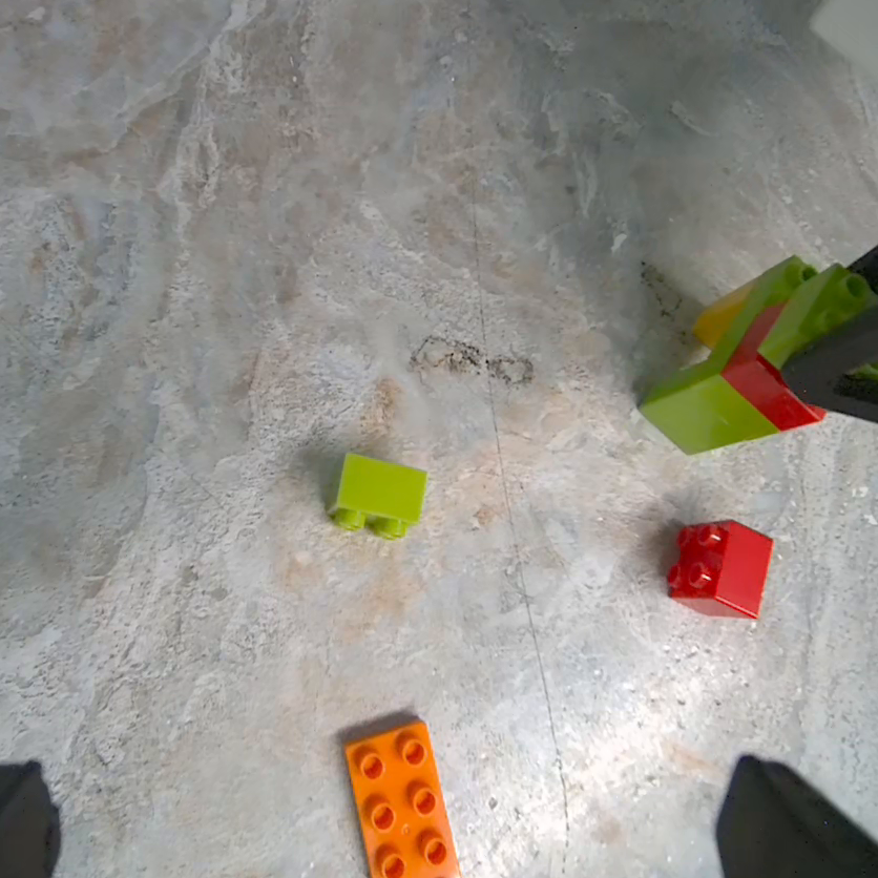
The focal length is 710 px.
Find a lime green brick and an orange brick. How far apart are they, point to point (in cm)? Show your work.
Lime green brick: pixel (377, 499), depth ≈ 25.9 cm
Orange brick: pixel (398, 792), depth ≈ 25.9 cm
Gap across the image ≈ 10.1 cm
Depth gap = 25.9 - 25.9 = 0.0 cm
Straight-line distance = sqrt(gap across the image^2 + depth gap^2) = sqrt(10.1^2 + 0.0^2) = 10.1 cm
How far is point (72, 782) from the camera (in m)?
0.249
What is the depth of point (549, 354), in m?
0.318
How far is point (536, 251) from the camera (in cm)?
32.8
